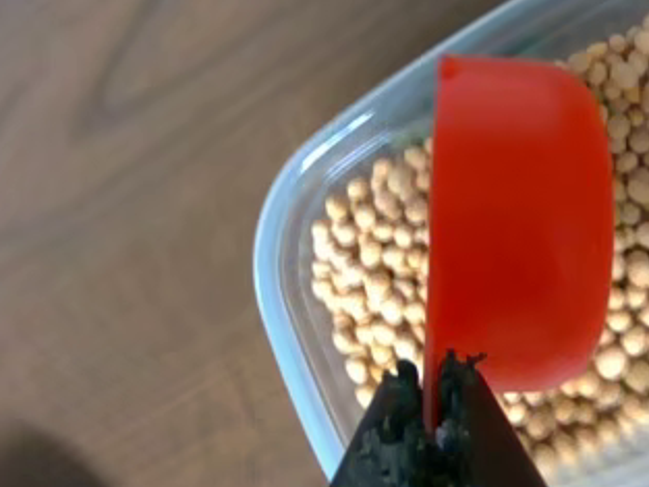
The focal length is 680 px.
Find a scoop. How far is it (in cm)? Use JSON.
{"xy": [519, 177], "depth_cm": 10.2}
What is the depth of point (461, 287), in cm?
9.8
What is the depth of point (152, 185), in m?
0.292
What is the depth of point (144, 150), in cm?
29.6
